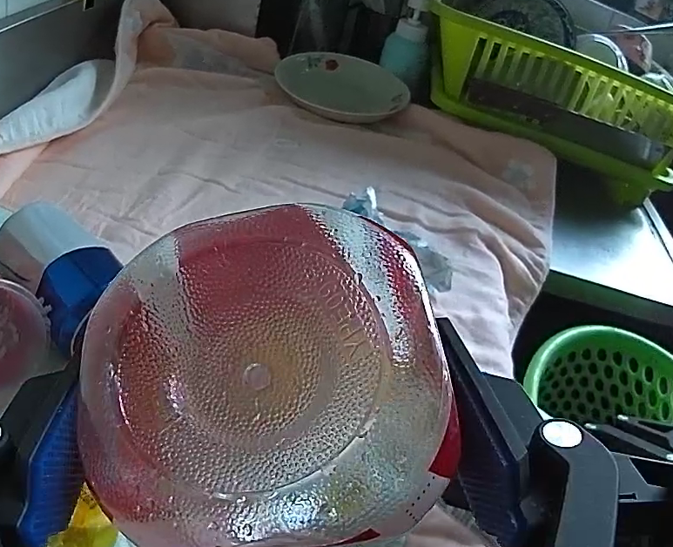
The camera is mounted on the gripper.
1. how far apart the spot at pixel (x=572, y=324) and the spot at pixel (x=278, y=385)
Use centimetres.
about 54.4 centimetres
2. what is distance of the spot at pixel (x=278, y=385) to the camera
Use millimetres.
about 89 millimetres
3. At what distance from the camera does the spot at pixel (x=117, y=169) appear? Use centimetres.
about 45.9 centimetres
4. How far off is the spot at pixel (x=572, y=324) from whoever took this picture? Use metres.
about 0.558 metres
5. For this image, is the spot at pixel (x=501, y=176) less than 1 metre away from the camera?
yes
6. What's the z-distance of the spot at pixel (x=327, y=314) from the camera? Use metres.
about 0.092 metres
